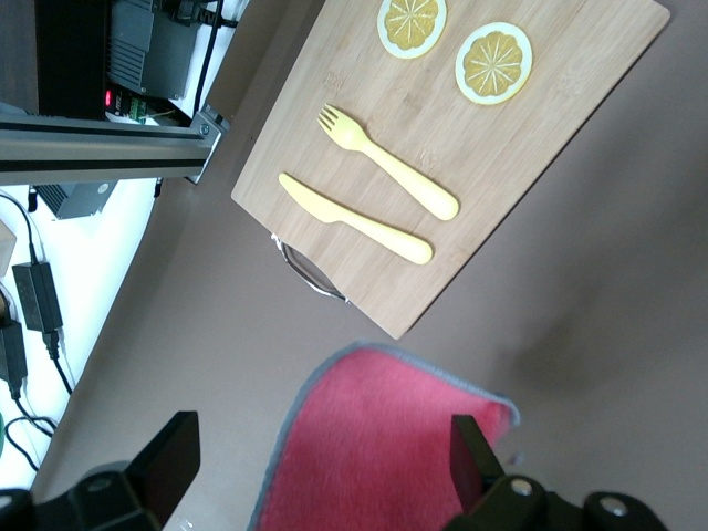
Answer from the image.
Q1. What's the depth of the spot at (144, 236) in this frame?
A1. 54.8 cm

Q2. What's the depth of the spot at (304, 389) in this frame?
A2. 19.0 cm

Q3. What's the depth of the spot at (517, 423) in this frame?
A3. 40.6 cm

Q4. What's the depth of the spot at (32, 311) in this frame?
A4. 66.1 cm

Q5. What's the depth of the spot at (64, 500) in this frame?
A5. 10.1 cm

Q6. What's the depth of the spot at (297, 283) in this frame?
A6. 46.9 cm

